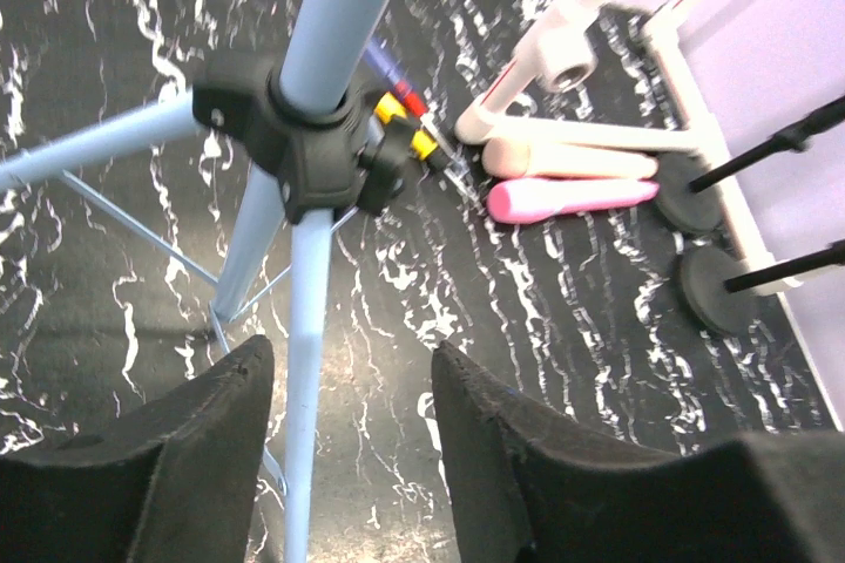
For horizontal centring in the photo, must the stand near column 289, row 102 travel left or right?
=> Right
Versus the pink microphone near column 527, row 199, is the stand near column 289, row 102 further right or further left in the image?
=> Left
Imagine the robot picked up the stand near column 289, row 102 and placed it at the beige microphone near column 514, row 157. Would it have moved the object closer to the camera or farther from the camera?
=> Farther
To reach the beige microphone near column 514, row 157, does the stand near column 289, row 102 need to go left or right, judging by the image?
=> Right
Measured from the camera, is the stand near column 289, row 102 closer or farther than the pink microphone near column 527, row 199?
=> Closer
